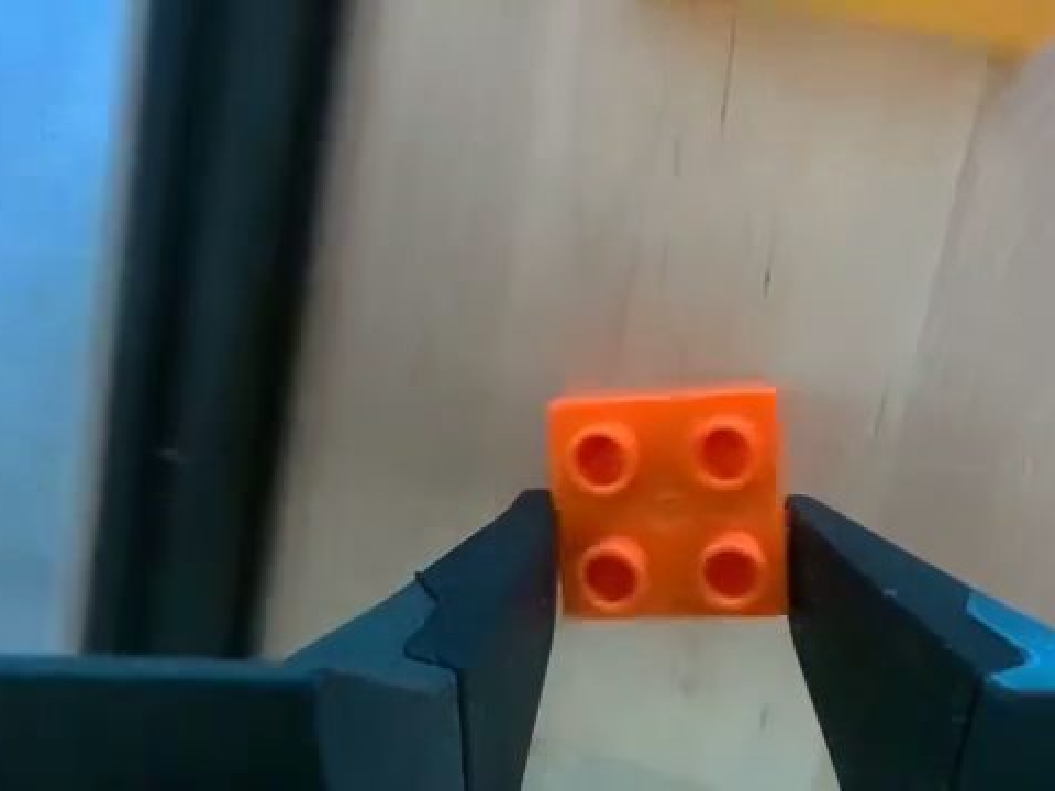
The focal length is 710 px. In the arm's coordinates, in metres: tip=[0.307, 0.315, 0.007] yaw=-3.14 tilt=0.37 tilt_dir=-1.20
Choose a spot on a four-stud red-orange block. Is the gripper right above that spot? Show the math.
Four-stud red-orange block: pixel (667, 458)
Spot straight below the gripper: (671, 527)
Offset right in the picture: about 0.000 m
Offset up in the picture: about 0.011 m
Picture right, in the arm's axes = (cos(yaw), sin(yaw)) = (cos(-3.14), sin(-3.14)) = (-1.000, -0.002)
Picture up, in the arm's axes = (-sin(yaw), cos(yaw)) = (0.002, -1.000)
Move = offset right * picture right + offset up * picture up = 0.000 * (-1.000, -0.002) + 0.011 * (0.002, -1.000) = (0.000, -0.011) m
Goal = tip + move = (0.307, 0.315) + (0.000, -0.011) = (0.307, 0.304) m
Distance to move = sqrt(0.000^2 + (-0.011)^2) = 0.011 m
Lined up (within 0.02 m)? 0.011 < 0.02, so yes
